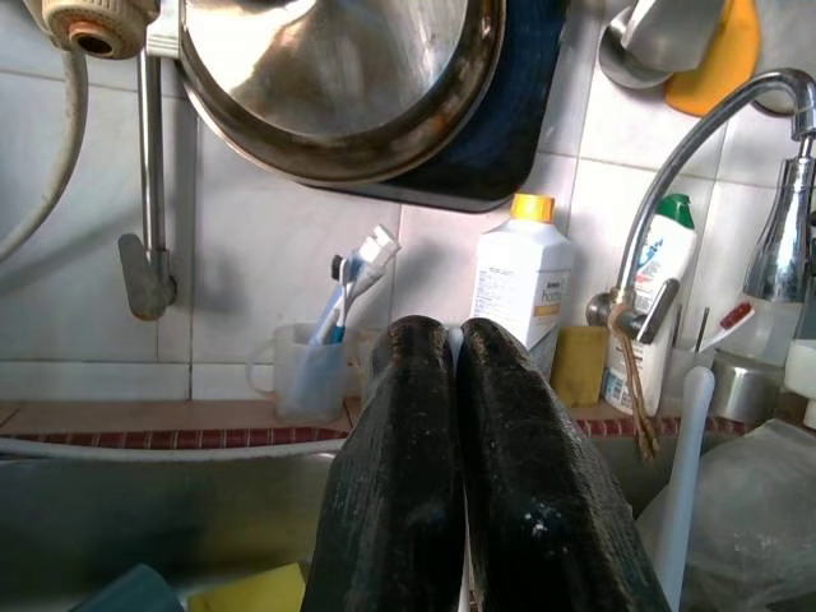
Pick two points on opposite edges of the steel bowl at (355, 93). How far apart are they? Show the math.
Physical size ≈ 24.3 cm
Opposite edges: (188, 93), (483, 93)
Apparent size = 483 - 188 = 295 px
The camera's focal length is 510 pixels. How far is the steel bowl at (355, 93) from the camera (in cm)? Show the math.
Depth = focal length * physical size / apparent size = 510 * 24.3 / 295 = 42.0 cm
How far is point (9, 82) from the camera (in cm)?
39.6
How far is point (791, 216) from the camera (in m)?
0.396
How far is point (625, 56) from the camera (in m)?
0.494
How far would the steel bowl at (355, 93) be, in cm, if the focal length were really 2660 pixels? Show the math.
Depth = focal length * physical size / apparent size = 2660 * 24.3 / 295 = 219.1 cm
